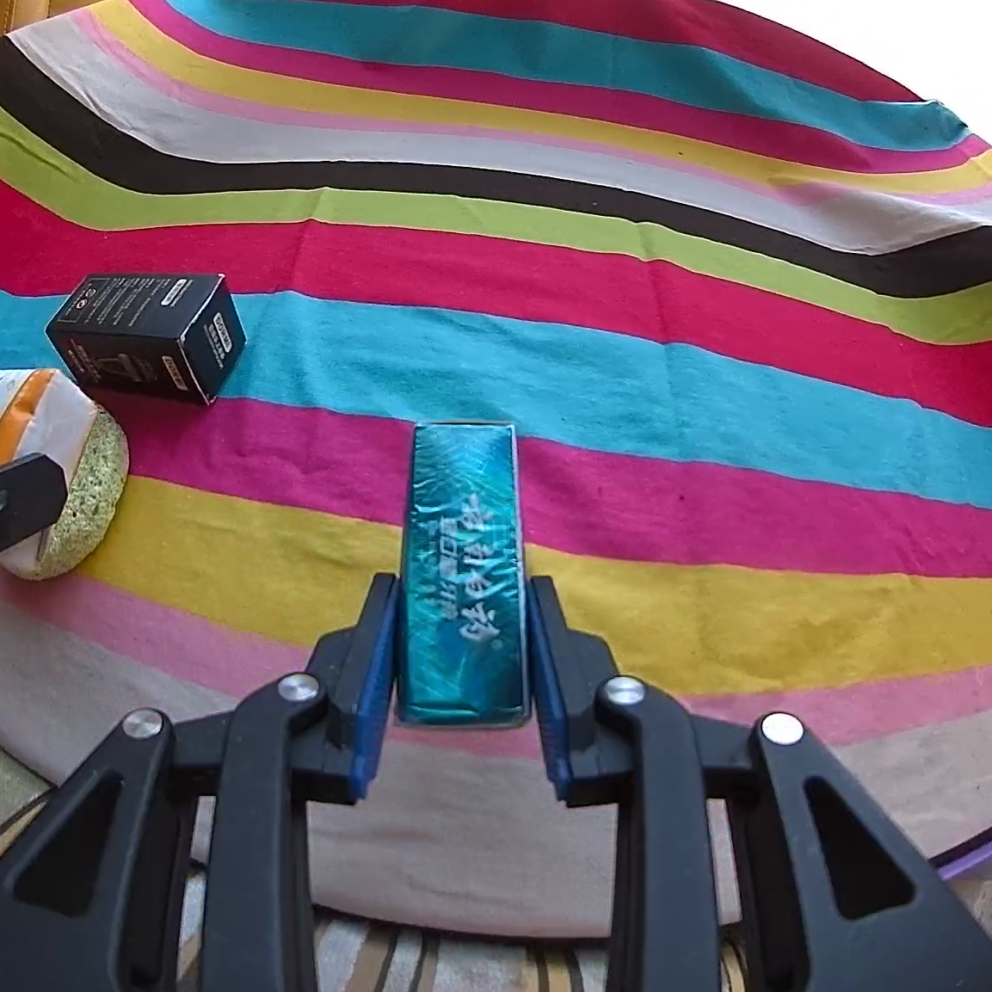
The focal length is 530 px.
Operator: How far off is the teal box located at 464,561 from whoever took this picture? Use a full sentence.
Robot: The distance from the camera to the teal box located at 464,561 is 0.109 m.
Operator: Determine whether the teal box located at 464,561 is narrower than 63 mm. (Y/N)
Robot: Y
